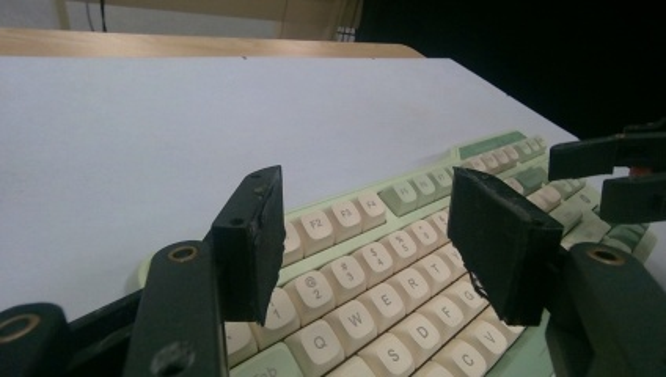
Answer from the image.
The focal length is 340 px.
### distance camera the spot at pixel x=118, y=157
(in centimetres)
20.8 cm

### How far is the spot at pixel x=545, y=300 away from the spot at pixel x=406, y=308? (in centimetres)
8.9 cm

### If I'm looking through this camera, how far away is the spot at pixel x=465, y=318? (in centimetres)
15.9 cm

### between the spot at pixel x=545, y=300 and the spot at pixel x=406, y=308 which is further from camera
The spot at pixel x=406, y=308

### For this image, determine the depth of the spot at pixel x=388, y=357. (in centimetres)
13.1 cm

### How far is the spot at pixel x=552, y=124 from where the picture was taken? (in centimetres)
49.7 cm

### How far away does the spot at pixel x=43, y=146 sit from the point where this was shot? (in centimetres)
19.8 cm

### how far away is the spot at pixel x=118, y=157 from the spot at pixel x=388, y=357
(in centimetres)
19.1 cm

